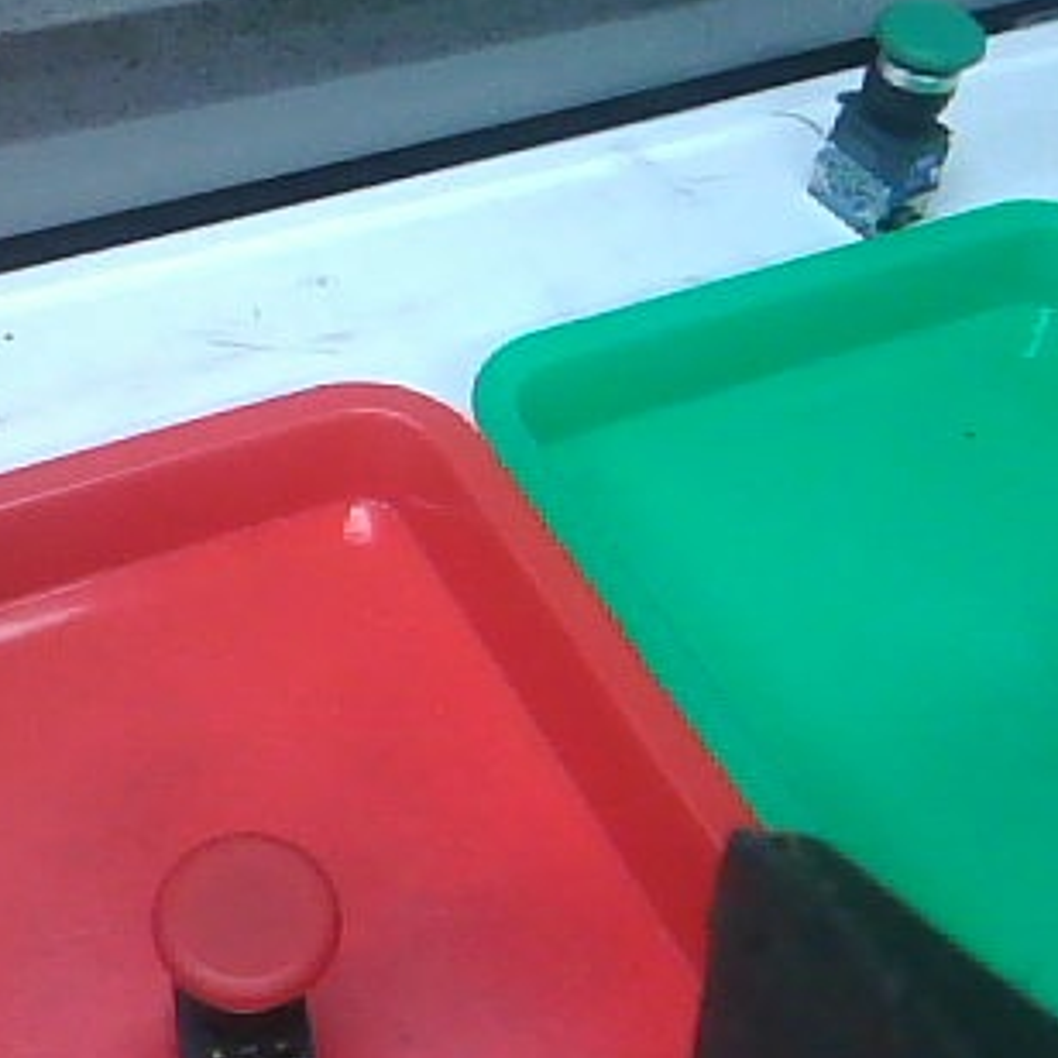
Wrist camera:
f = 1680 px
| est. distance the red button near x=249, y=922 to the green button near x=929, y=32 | 42 centimeters. |
